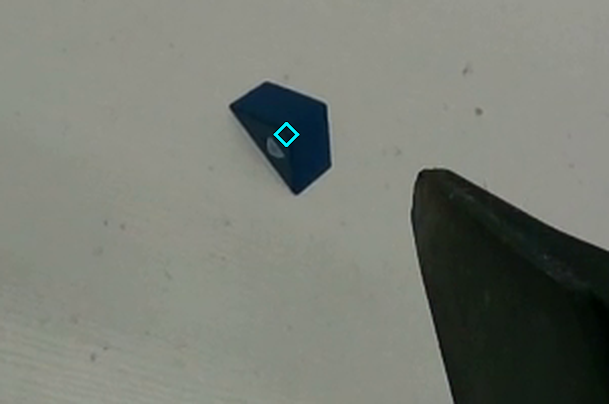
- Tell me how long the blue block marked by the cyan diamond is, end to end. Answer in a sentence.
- I'd say 2.2 in.
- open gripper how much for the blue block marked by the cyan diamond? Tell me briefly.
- Looks like 1.5 in.
